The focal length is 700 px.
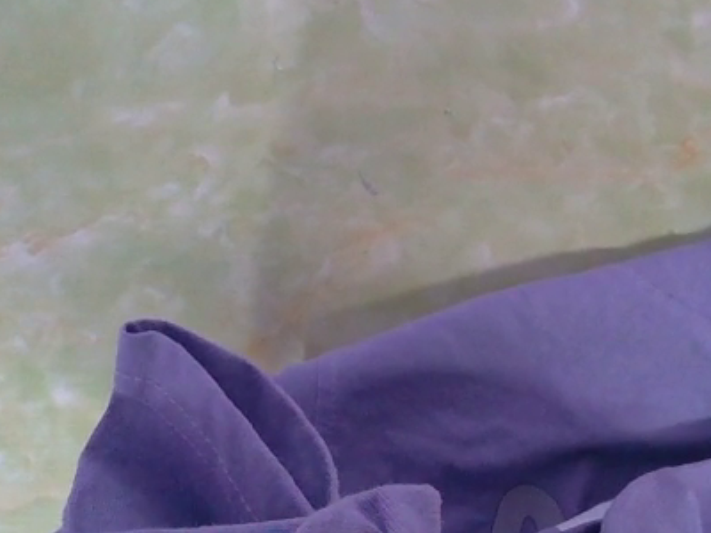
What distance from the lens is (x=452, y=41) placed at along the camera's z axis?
0.295 metres

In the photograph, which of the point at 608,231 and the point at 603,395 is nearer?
the point at 603,395

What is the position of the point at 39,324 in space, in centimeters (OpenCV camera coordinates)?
(-12.4, 2.3, 28.0)

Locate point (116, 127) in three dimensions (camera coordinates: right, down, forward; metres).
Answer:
(-0.096, -0.056, 0.292)

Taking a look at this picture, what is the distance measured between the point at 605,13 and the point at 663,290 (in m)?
0.120

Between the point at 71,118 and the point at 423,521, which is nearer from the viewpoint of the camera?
the point at 423,521

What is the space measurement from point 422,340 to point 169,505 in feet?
0.398

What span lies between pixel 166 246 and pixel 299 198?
5.6cm

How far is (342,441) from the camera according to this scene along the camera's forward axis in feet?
0.845

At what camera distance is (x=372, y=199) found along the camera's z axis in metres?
0.285

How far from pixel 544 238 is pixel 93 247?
0.181 m

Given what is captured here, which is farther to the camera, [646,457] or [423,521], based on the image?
[646,457]

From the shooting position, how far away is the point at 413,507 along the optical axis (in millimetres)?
100

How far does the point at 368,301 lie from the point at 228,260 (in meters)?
0.058

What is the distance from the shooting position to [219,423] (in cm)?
16.7

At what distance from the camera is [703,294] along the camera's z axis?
265 millimetres

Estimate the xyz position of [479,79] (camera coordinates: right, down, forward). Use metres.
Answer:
(0.051, -0.077, 0.293)

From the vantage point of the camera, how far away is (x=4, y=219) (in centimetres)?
28.7

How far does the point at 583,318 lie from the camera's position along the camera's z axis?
26.0 centimetres

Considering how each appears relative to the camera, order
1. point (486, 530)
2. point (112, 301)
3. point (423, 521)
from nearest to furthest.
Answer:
point (423, 521), point (486, 530), point (112, 301)

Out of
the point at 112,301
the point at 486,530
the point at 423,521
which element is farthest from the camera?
the point at 112,301

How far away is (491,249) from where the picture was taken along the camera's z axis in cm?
28.1

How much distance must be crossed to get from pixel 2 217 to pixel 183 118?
8.2cm
